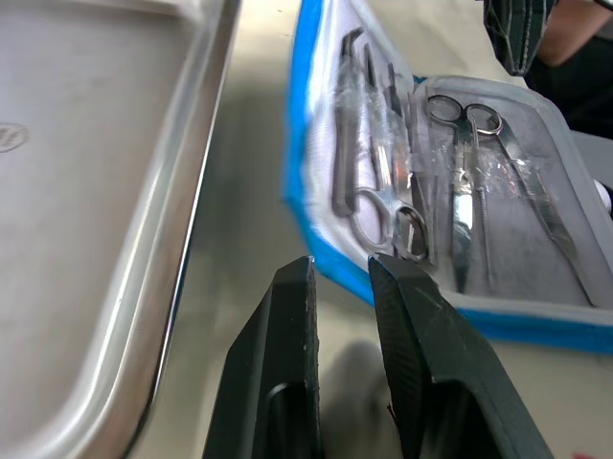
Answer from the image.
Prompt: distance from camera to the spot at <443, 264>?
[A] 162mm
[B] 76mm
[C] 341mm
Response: A

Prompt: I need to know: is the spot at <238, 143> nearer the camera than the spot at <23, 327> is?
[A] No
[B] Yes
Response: A

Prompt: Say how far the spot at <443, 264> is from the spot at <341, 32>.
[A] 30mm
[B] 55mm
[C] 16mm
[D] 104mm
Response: D

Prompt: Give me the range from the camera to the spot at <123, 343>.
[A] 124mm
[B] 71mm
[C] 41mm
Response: A

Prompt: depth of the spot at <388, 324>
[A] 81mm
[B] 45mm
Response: A

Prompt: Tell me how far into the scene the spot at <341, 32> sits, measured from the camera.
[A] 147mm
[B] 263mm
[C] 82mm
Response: A

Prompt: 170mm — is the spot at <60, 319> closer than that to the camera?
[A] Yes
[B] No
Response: A

